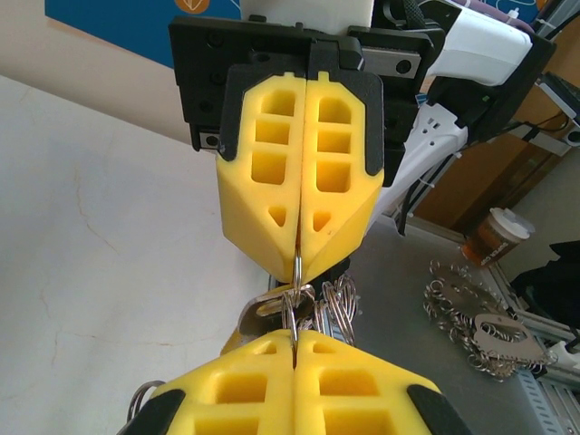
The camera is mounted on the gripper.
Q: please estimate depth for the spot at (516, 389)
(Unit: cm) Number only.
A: 58.8
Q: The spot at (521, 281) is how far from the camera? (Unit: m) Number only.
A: 1.618
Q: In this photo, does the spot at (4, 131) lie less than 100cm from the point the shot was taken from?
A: Yes.
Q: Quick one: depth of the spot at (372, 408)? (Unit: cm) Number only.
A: 5.8
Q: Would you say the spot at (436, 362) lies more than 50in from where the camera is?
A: No.
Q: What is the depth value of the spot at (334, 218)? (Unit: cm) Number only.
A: 9.9
